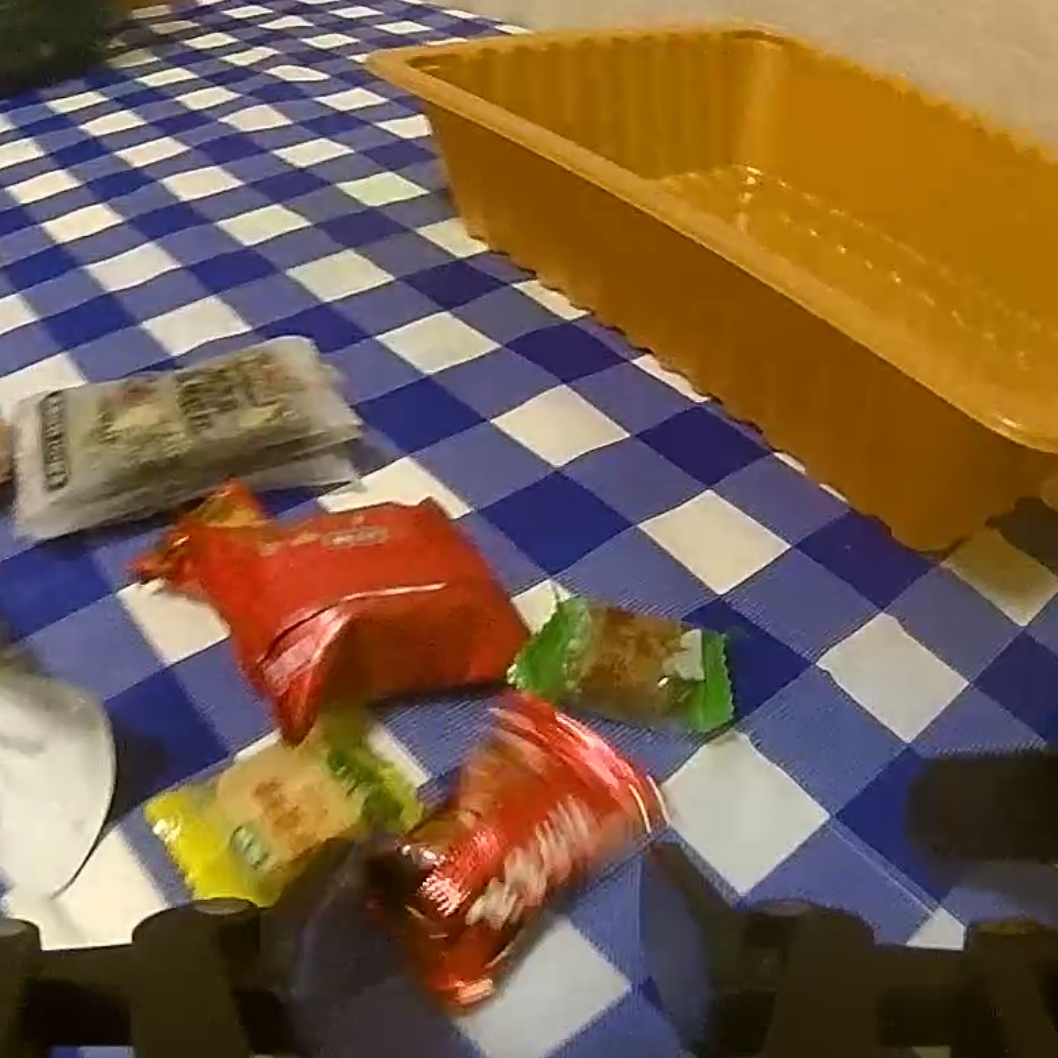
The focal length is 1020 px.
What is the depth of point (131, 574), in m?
0.225
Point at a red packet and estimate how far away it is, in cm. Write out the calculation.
Pixel: (366, 604)
Edges: (234, 639), (486, 564)
Apparent span = sqrt((486 - 234)^2 + (639 - 564)^2) = 263 px
Actual span: about 5.2 cm
Depth = focal length * actual span / apparent span = 1020 * 5.2 / 263 = 20.2 cm
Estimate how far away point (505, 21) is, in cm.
59.4
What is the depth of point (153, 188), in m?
0.384
